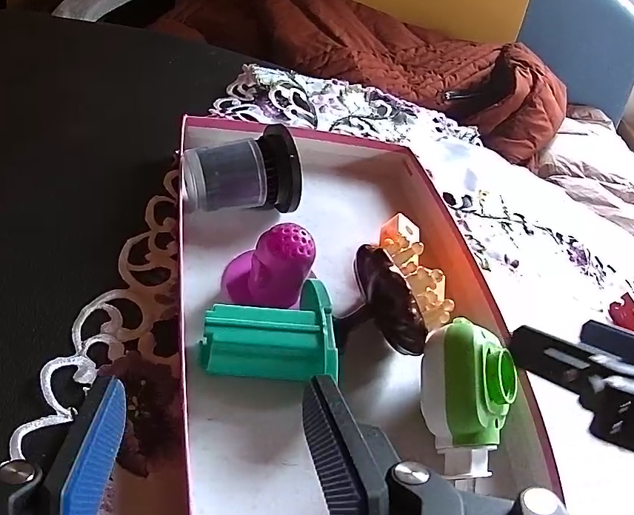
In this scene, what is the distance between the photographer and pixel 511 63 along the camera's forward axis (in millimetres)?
735

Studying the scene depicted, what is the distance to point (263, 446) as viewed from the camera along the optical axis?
19.3cm

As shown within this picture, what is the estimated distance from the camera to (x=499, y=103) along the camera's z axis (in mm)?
691

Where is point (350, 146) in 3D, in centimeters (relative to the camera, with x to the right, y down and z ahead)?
(2.8, -8.6, 35.2)

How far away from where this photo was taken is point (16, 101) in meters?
0.311

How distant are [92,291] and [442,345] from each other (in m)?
0.182

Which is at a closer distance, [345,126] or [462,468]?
[462,468]

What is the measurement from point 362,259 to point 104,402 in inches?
6.07

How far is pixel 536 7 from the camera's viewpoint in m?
0.832

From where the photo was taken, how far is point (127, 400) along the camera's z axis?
186 mm

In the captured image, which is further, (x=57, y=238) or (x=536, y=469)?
(x=57, y=238)

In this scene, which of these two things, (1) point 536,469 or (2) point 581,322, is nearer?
(1) point 536,469

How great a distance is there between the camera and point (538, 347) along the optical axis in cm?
17.1

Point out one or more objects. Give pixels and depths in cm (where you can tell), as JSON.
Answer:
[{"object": "purple knob", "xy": [272, 262], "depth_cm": 22.7}, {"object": "pink-edged white box", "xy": [194, 487]}, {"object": "dark cup", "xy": [242, 177], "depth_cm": 26.0}, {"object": "teal spool", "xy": [268, 340], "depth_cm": 19.3}]

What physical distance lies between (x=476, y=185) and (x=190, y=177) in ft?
0.980

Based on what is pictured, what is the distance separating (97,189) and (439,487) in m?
0.271

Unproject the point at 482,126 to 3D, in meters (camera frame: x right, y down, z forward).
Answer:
(0.283, -0.212, 0.702)

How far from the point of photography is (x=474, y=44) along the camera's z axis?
80.0cm
